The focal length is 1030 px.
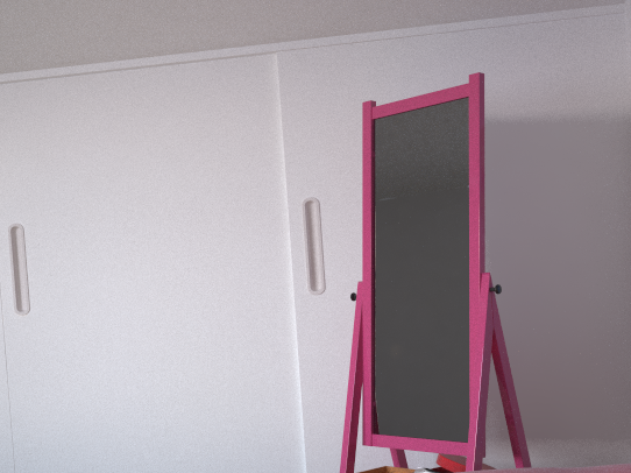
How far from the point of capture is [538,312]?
11.9ft

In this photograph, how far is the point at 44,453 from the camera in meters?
3.83

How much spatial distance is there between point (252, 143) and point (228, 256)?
419 mm

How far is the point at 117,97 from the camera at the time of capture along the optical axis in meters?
3.85

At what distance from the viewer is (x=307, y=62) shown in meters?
3.75

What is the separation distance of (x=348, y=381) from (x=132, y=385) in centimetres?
90

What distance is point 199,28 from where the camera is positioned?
3611 mm

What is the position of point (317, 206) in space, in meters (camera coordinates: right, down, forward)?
(0.00, -0.10, 3.72)

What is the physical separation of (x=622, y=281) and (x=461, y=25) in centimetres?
104

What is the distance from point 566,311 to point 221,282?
1225mm

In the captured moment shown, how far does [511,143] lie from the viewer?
12.0 feet

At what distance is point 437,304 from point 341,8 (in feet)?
3.50

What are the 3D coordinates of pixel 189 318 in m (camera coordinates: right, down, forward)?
(-0.47, 0.30, 3.79)

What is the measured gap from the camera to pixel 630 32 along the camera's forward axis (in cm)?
354

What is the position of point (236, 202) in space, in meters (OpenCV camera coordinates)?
(-0.29, -0.12, 3.78)

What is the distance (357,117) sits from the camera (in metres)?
3.72

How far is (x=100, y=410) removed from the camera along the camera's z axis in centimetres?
381

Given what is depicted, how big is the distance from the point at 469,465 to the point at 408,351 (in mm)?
457
